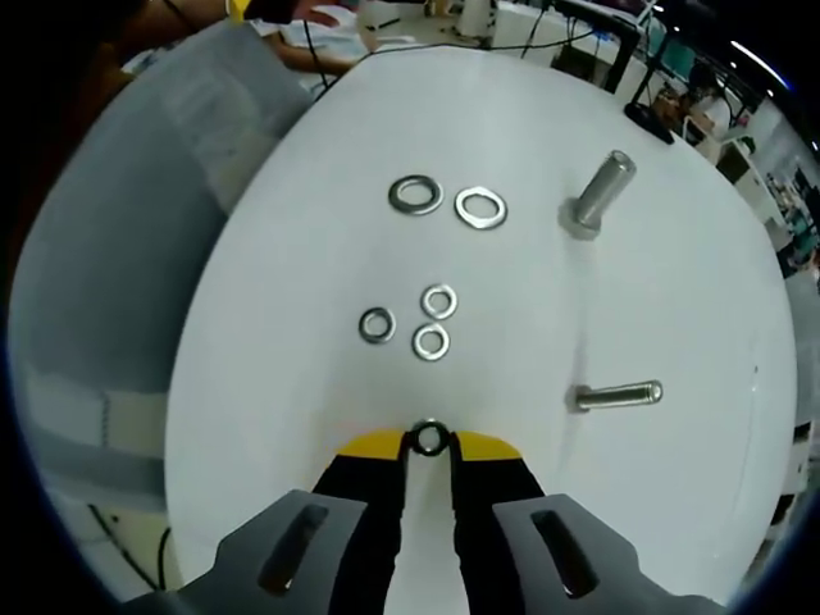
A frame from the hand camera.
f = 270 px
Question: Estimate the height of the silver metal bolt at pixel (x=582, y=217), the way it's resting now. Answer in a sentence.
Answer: It's 0.065 m tall.

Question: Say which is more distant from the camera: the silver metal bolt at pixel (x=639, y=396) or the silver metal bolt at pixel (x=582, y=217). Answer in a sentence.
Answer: The more distant is the silver metal bolt at pixel (x=582, y=217).

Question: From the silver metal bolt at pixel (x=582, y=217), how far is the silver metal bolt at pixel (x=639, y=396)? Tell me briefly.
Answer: About 0.120 m apart.

